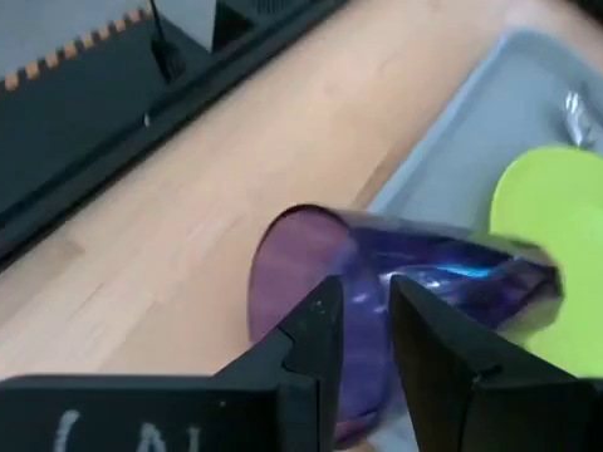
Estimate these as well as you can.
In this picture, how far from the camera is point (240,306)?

22.9 cm

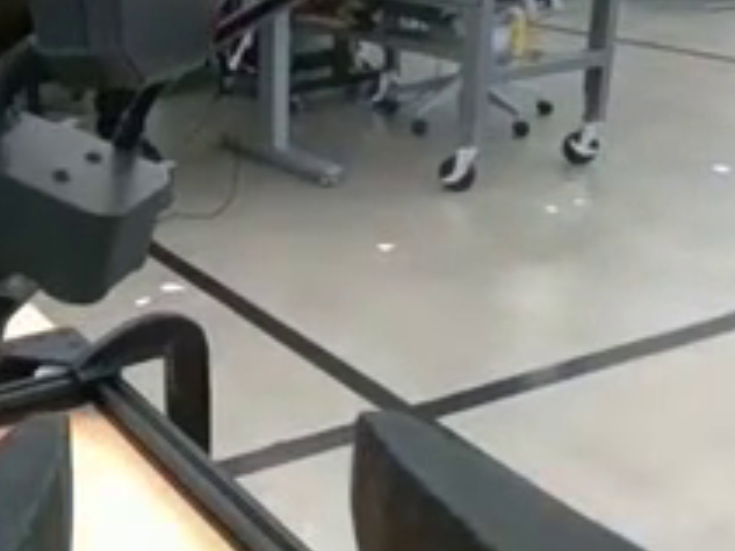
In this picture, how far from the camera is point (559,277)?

332.6 cm

